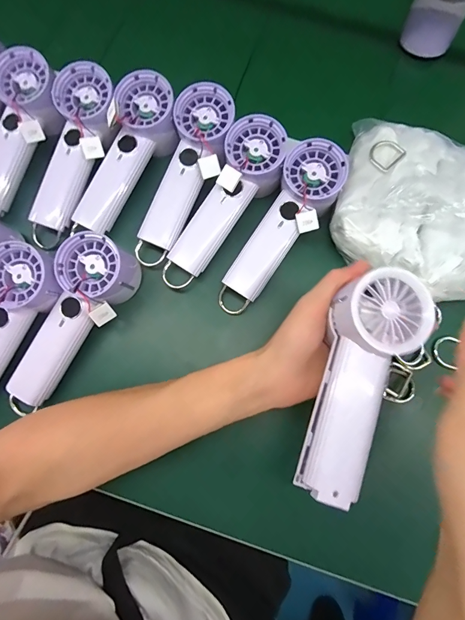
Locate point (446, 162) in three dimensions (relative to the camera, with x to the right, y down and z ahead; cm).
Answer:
(22.8, -15.7, 36.7)

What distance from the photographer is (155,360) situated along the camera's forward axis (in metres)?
0.387

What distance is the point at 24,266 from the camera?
1.057 ft

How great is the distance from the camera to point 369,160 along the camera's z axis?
1.197 ft

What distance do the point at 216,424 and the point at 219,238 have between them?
0.616 feet

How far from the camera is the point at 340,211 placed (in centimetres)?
35.0

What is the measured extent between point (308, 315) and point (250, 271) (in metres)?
0.102

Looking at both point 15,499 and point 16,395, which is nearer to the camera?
point 15,499

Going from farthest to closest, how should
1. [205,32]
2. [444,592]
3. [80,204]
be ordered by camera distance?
[205,32], [80,204], [444,592]

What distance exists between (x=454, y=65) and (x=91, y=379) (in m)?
0.626

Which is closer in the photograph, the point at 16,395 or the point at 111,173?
the point at 16,395

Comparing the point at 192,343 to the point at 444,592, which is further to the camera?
the point at 192,343

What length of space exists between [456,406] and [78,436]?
277 millimetres

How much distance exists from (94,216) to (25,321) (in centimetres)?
13.0

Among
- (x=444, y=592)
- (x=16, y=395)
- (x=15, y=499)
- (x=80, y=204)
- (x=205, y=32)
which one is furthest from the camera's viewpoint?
(x=205, y=32)

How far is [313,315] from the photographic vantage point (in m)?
0.277

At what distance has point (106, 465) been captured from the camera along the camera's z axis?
28.6 centimetres

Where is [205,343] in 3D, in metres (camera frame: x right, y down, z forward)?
(-0.031, 0.038, 0.392)

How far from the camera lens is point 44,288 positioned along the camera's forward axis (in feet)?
1.032

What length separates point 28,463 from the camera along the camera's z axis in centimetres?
27.1

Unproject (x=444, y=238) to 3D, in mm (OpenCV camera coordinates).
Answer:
(214, -72, 348)

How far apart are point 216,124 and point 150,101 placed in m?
0.075

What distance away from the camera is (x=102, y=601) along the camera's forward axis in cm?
33.5
